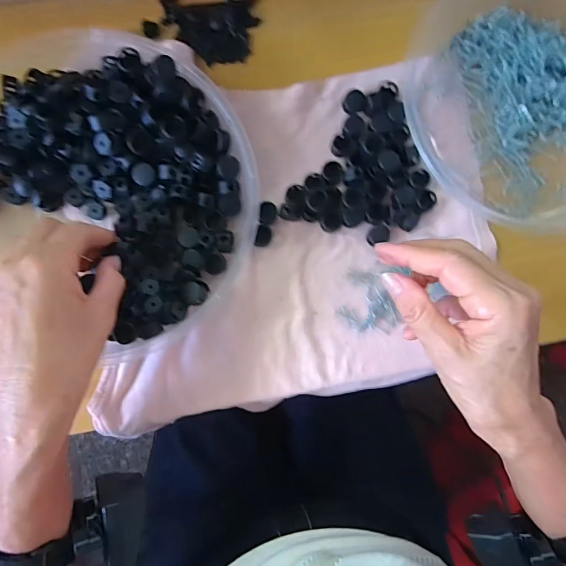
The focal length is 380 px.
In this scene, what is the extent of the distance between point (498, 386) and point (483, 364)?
0.015 m

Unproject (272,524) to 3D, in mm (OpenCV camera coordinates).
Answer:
(-13, 265, 400)

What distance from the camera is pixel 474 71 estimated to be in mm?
332

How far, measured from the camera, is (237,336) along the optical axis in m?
0.300

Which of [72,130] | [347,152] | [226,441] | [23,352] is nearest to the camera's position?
[23,352]

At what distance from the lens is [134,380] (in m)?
0.293

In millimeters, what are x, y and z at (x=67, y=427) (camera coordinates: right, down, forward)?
(-125, 84, 212)

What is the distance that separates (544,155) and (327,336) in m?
0.235

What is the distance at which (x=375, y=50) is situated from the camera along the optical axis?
0.373m

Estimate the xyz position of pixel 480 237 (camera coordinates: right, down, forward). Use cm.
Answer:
(15.9, -3.6, 32.1)

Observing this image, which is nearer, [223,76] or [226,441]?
[223,76]

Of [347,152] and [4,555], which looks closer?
[4,555]

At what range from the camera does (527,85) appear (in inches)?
12.78

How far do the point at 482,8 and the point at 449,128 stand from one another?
0.308 feet

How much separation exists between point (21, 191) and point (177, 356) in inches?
6.71

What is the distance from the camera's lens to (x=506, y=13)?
32.7cm

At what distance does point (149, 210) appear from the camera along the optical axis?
294 mm

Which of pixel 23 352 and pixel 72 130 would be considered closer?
pixel 23 352

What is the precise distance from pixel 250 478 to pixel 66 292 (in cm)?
30.3

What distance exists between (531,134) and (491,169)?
4.5cm

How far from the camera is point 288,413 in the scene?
0.465 m

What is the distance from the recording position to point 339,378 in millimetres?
304

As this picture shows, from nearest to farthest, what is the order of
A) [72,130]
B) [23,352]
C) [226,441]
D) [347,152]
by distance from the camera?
[23,352] < [72,130] < [347,152] < [226,441]
